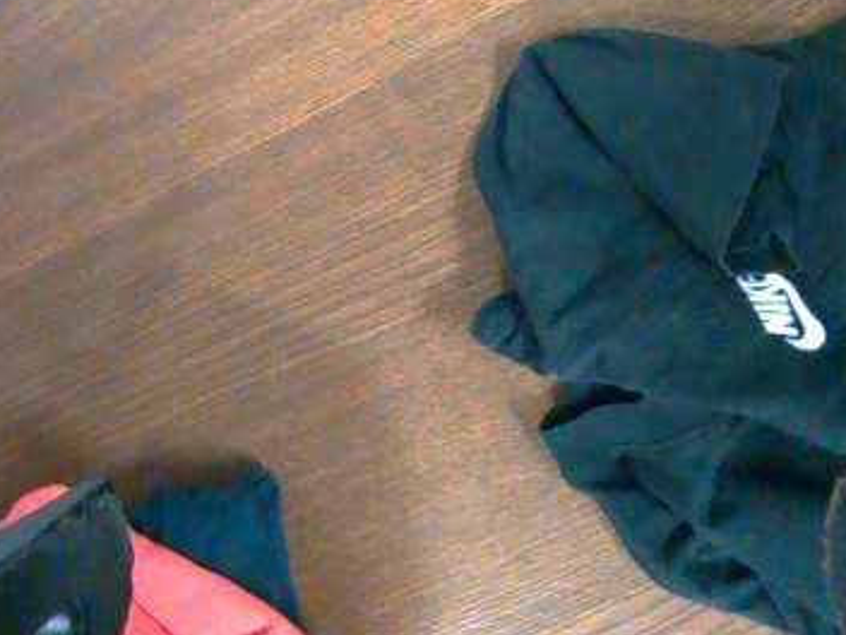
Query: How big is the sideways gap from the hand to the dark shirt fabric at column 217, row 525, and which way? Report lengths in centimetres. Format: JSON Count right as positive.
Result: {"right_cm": -10.6}
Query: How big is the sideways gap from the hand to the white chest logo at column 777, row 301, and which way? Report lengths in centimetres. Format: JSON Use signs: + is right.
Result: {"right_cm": 11.4}
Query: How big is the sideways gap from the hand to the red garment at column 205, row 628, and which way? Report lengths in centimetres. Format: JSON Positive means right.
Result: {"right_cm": -10.2}
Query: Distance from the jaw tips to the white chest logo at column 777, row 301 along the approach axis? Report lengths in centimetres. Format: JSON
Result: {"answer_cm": 19.0}
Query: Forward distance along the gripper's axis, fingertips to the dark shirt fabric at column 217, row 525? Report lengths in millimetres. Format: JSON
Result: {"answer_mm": 160}
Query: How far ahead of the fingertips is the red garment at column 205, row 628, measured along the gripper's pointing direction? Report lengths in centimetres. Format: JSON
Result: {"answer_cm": 12.4}
